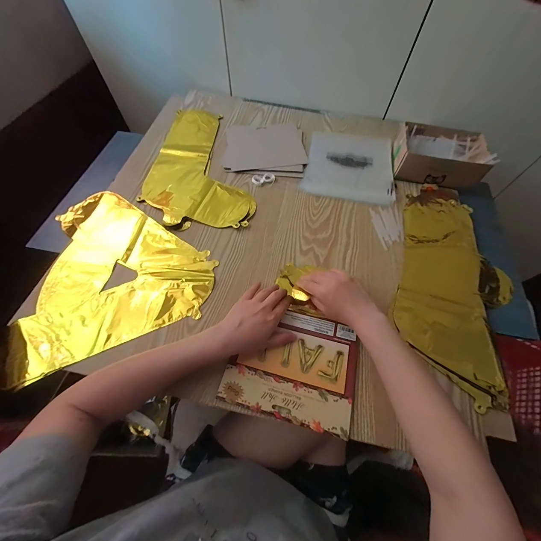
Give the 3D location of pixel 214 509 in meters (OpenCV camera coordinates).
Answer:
(-0.061, 0.258, 0.265)

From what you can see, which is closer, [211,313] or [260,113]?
[211,313]

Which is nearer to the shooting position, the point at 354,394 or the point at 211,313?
the point at 354,394

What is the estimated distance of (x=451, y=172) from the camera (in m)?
0.554

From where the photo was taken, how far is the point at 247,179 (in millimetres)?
583

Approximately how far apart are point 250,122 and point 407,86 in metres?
0.428

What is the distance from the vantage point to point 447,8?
20.40 inches

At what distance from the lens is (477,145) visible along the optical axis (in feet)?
1.864

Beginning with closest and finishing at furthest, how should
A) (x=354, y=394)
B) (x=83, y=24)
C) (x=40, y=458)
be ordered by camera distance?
1. (x=40, y=458)
2. (x=354, y=394)
3. (x=83, y=24)

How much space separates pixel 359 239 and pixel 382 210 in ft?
0.325

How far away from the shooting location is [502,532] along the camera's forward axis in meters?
0.205

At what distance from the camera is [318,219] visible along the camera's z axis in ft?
1.746

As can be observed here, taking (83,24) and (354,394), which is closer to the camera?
(354,394)

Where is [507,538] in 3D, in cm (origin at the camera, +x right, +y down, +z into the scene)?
(19.6, 22.2, 20.3)

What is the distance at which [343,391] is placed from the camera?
1.194ft

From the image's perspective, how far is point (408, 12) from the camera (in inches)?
21.61

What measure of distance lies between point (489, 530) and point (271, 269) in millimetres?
389

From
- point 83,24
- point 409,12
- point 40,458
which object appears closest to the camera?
point 40,458

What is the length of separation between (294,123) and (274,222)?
35.5 centimetres

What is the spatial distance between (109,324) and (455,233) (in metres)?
0.691

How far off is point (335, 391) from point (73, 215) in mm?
627

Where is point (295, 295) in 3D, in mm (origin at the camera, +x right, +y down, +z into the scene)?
(44, 44, 420)

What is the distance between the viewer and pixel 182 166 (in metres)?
0.600
